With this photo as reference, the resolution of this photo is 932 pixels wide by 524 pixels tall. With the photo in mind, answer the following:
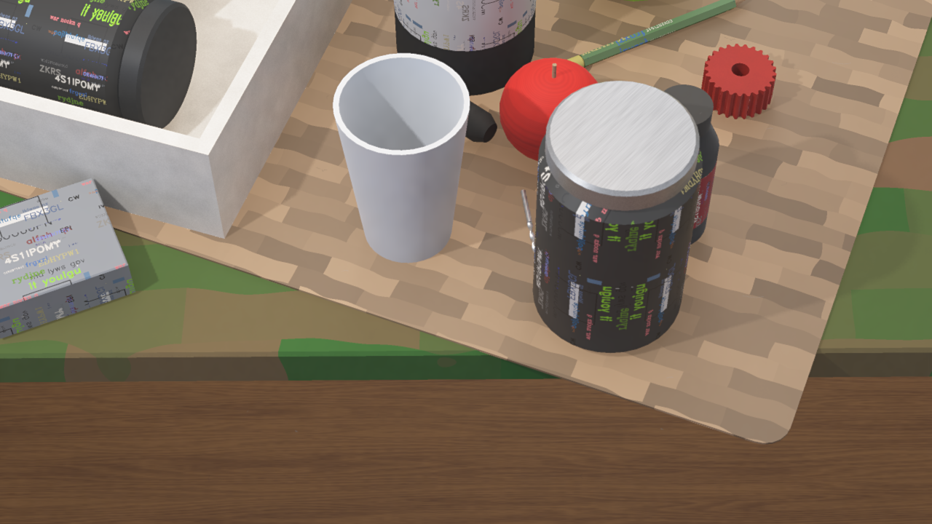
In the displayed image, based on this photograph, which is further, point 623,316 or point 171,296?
point 171,296

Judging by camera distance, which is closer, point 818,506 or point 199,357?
point 199,357

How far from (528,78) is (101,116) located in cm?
24.5

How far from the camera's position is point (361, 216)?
978mm

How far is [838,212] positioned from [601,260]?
201mm

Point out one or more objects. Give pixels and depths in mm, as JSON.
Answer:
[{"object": "cup", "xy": [405, 180], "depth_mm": 918}, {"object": "jar", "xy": [100, 54], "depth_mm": 984}]

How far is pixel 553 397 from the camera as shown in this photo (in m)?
1.75

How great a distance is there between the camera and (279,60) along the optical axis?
1013mm

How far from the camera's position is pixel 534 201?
3.338 feet

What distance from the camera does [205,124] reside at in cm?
105.1

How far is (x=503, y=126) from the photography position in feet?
3.33

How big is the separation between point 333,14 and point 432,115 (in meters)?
0.16

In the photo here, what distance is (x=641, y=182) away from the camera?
0.84 meters

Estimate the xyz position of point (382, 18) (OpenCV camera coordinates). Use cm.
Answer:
(-5.4, -15.7, 111.0)

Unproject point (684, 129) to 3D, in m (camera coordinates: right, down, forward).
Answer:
(0.110, -0.067, 0.864)

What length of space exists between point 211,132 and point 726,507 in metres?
0.88

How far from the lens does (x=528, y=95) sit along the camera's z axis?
39.20 inches

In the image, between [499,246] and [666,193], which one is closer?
[666,193]
